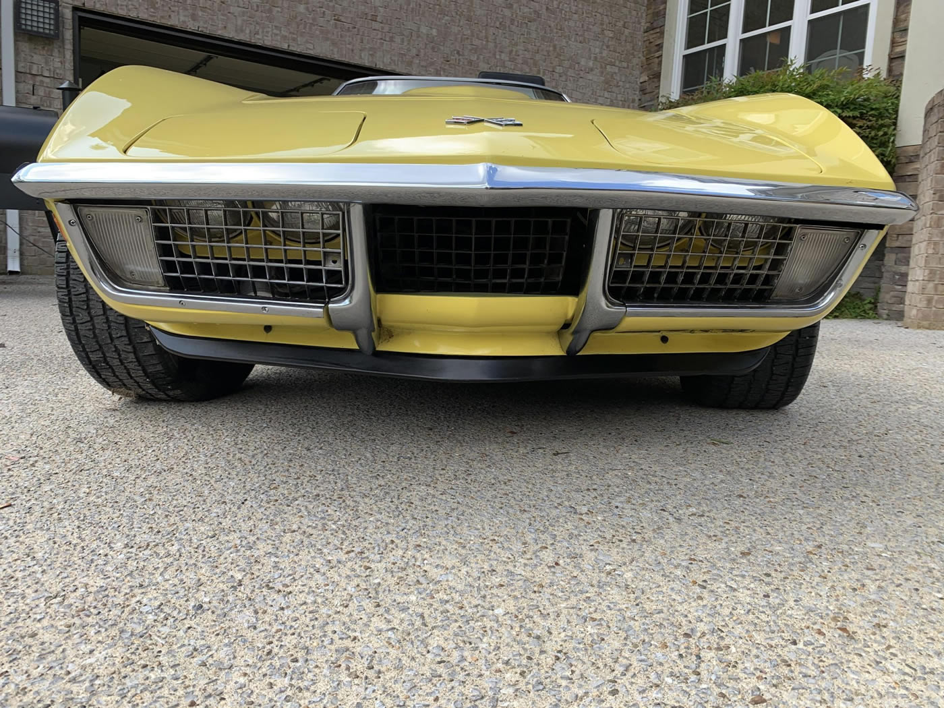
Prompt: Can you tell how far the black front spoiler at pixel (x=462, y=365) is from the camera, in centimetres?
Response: 172.0

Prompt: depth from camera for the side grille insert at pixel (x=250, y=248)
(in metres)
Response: 1.691

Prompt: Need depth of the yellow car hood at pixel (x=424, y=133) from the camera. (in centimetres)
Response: 158.7

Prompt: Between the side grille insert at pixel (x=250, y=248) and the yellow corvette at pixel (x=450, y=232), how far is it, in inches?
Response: 15.0

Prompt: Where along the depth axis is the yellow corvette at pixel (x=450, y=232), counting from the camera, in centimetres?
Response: 167.6

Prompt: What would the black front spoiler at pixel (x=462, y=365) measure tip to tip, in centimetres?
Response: 122.9

